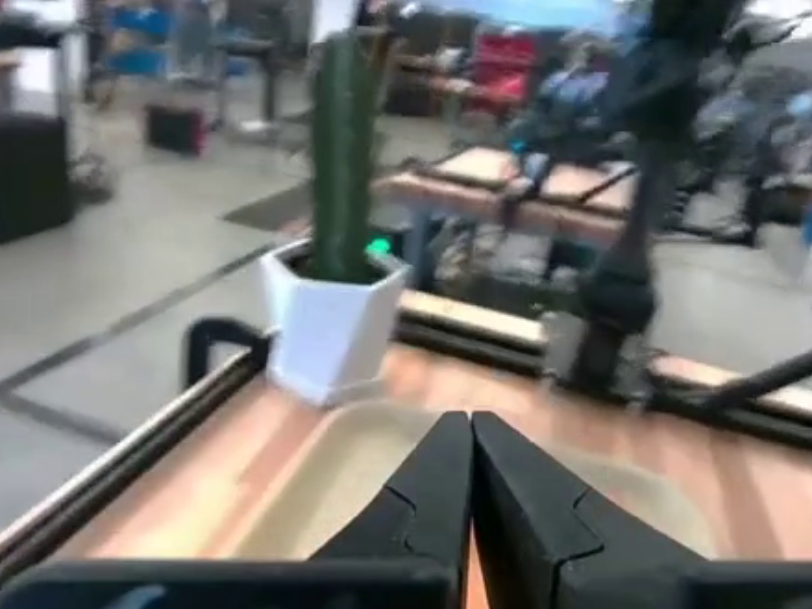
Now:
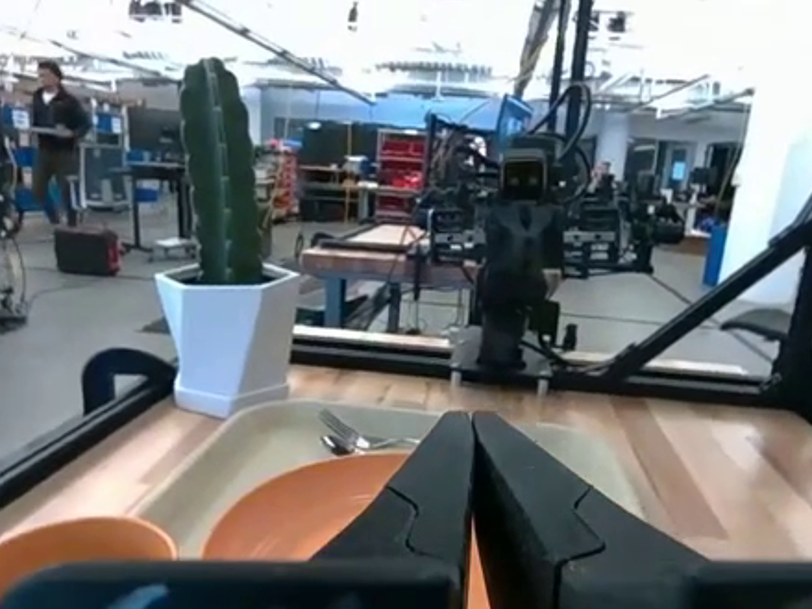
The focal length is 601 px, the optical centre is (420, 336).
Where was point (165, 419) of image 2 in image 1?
[260, 399]
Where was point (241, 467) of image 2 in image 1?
[334, 476]
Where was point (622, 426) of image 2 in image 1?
[715, 470]
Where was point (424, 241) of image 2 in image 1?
[517, 182]
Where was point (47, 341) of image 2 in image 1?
[133, 218]
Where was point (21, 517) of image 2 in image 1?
[129, 514]
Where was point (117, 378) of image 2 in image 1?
[215, 345]
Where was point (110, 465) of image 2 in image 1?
[212, 456]
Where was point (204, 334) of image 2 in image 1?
[310, 327]
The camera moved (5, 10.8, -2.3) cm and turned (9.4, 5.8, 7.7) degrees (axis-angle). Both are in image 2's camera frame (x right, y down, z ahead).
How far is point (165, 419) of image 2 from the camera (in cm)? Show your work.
Match in image 1: (260, 399)
Lens distortion: small
Without the rotation = (260, 399) rotated by (-9.4, -5.8, -7.7) degrees = (204, 532)
Shift in y = 532 − 419 = 113 px
Pixels from centre = 532 − 336 = 196 px
Depth = (focal length × move down − pixels from centre × move ahead) / shift = (601 × 10.8 − 196 × (-2.3)) / 113 = (6490.8 − (-450.8)) / 113 = 6941.6 / 113 = 61.4 cm
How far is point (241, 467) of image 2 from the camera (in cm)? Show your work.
Match in image 1: (334, 476)
Lens distortion: small
Without the rotation = (334, 476) rotated by (-9.4, -5.8, -7.7) degrees = (292, 604)
Shift in y = 604 − 467 = 137 px
Pixels from centre = 604 − 336 = 268 px
Depth = (focal length × move down − pixels from centre × move ahead) / shift = (601 × 10.8 − 268 × (-2.3)) / 137 = (6490.8 − (-616.4)) / 137 = 7107.2 / 137 = 51.9 cm
